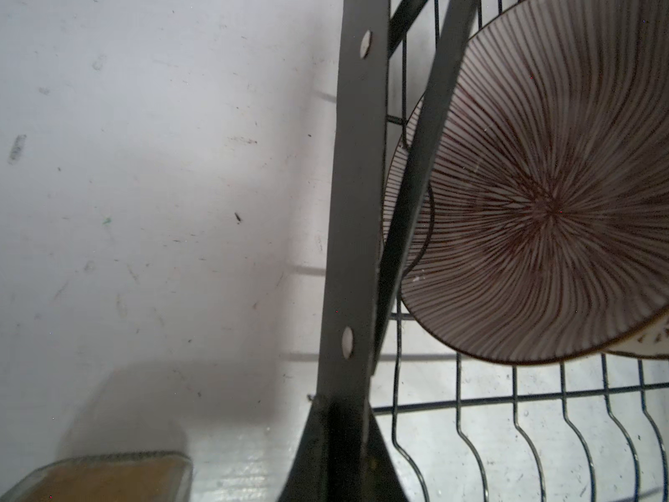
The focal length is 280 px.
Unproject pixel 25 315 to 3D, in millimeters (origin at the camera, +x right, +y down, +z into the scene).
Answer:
(-114, 22, 107)

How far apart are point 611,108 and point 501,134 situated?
3.6cm

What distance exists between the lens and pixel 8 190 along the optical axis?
11.0cm

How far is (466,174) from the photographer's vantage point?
13.4 centimetres

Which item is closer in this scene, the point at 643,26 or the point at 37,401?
the point at 643,26

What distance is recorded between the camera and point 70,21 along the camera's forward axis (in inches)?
4.81

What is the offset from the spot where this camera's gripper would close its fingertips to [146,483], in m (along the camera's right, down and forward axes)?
(-0.063, 0.023, 0.002)

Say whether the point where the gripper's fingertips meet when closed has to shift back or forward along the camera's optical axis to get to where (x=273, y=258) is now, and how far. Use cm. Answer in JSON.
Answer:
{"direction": "forward", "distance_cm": 4.2}

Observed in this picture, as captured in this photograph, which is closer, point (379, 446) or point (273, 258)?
point (379, 446)

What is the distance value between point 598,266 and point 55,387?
0.19 metres

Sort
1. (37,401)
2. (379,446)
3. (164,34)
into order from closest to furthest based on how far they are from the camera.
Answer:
(379,446) < (37,401) < (164,34)

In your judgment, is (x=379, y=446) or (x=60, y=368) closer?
(x=379, y=446)

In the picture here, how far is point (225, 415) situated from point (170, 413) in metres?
0.02

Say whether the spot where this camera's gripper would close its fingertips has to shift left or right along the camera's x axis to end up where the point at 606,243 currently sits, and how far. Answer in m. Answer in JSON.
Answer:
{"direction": "right", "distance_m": 0.087}

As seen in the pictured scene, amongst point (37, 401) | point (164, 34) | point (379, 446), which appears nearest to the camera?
point (379, 446)

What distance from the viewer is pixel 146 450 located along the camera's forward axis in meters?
0.12

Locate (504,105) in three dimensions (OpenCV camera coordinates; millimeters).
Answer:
(73, -59, 119)

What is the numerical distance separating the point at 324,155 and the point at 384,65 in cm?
7.6

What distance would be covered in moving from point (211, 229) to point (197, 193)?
0.054 ft

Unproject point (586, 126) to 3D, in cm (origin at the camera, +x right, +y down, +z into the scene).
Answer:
(9.2, -4.3, 10.0)

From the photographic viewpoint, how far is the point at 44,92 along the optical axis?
11.7cm

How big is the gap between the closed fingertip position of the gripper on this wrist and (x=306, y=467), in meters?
0.03

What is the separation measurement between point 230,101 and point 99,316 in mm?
105

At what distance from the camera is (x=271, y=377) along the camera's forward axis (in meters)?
0.13

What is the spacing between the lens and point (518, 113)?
4.61 inches

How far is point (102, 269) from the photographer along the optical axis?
0.381ft

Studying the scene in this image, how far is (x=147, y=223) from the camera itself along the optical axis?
123 mm
